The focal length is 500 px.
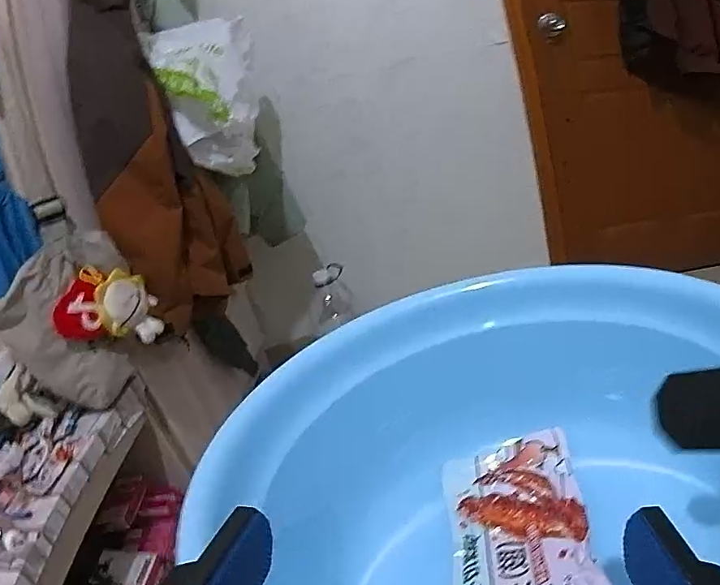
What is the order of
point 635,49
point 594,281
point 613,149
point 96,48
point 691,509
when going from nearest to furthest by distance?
point 691,509 < point 594,281 < point 96,48 < point 635,49 < point 613,149

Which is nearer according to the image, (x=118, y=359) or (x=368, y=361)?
(x=368, y=361)

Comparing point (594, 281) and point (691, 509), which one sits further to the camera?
point (594, 281)

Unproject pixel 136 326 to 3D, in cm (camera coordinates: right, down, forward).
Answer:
(-39.0, 4.5, 80.7)

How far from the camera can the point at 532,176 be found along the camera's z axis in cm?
147.9

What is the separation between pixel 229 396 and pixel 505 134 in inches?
43.46

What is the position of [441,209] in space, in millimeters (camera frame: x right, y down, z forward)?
(248, -264, 1548)

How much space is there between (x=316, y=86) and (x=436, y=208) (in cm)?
53.6

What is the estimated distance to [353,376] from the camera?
0.808 ft

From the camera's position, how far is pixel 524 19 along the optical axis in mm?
1281

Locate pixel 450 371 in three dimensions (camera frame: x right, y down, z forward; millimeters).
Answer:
(49, 43, 265)

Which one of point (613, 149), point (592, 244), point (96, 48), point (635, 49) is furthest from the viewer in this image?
point (592, 244)

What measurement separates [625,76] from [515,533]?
5.083 ft

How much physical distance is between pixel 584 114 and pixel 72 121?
1.37 m

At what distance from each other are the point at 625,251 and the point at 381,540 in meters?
1.60

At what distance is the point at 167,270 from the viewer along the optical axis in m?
0.90

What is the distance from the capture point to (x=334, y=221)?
5.193 feet

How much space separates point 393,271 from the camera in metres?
1.64

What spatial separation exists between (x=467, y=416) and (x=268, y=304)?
4.857 ft

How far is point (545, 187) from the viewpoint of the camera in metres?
1.47

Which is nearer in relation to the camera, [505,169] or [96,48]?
[96,48]

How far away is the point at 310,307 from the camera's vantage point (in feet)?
5.41

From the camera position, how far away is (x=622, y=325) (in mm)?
243
